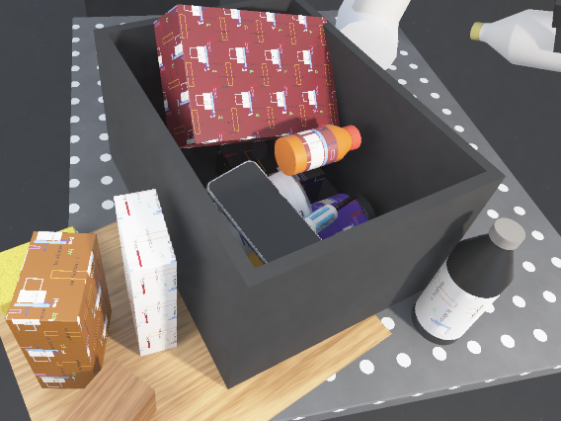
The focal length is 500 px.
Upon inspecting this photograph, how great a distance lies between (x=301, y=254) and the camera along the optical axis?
1.407 feet

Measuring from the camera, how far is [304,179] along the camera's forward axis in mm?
676

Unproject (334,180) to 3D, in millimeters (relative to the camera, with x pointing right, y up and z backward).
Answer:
(82, 47, -777)

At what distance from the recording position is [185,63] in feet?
1.774

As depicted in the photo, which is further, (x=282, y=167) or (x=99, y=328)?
(x=282, y=167)

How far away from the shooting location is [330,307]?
1.790 ft

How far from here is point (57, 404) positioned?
528 mm

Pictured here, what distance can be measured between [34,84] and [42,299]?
1602mm

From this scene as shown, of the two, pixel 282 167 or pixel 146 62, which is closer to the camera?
pixel 282 167

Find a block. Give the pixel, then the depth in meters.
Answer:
[104, 419], 0.473 meters

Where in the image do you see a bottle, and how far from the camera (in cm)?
[467,283], 55.2 cm

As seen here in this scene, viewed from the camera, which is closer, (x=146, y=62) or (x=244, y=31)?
(x=244, y=31)

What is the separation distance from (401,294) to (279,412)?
0.694 feet

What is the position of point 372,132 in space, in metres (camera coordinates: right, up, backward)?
(0.120, 0.101, -0.661)

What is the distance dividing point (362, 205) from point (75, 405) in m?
0.407

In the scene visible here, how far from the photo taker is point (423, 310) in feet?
2.076

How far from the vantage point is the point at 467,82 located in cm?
216.3

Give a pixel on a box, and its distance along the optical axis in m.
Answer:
[61, 309], 0.427 m

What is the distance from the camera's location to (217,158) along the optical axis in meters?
0.706

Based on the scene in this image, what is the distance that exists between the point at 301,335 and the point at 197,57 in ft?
1.081
